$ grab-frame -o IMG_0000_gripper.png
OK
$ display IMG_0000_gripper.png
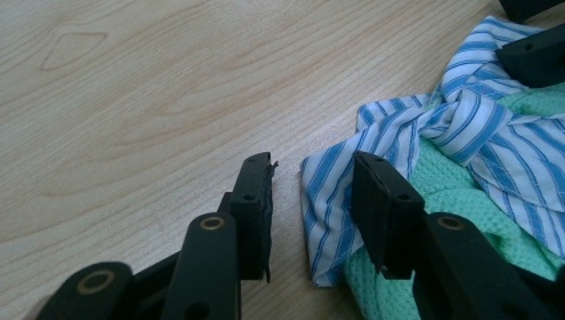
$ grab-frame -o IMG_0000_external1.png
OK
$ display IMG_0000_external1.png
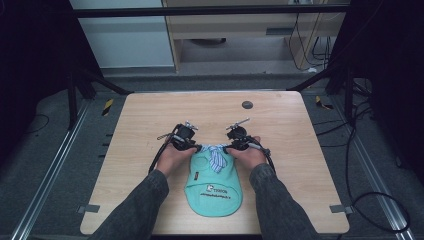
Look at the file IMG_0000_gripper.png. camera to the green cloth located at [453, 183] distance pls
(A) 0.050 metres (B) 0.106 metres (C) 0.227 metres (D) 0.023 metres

B

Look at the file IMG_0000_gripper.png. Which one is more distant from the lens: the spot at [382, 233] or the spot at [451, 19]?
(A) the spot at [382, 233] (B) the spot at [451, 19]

B

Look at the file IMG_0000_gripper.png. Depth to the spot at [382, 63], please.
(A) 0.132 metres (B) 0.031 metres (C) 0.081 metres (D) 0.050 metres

A

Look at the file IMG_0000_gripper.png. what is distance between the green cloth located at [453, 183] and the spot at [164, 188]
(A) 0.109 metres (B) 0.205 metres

A

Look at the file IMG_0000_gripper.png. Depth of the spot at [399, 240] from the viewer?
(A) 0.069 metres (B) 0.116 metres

A

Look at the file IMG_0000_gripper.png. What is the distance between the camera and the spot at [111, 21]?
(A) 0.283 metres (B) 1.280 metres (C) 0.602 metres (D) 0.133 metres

D

